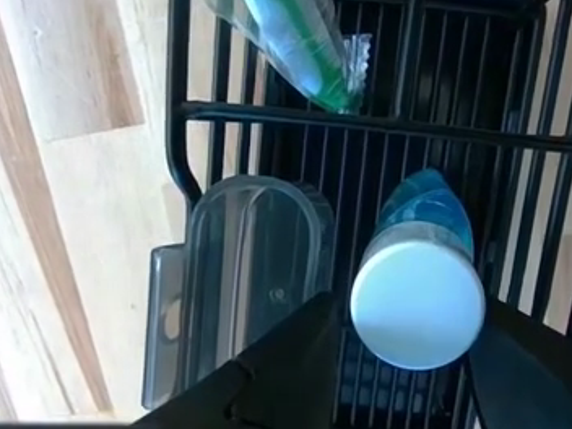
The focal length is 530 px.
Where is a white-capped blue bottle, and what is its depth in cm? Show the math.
Pixel: (415, 290)
Edges: (353, 285), (473, 260)
Span in the image = √((473 − 353)² + (285 − 260)²) = 123 px
True span ≈ 2.0 cm
Depth = focal length × true span / span in the image = 530 × 2.0 / 123 = 8.6 cm
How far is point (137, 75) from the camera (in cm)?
18.7
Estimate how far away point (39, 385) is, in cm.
22.0
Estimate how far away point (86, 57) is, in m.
0.187
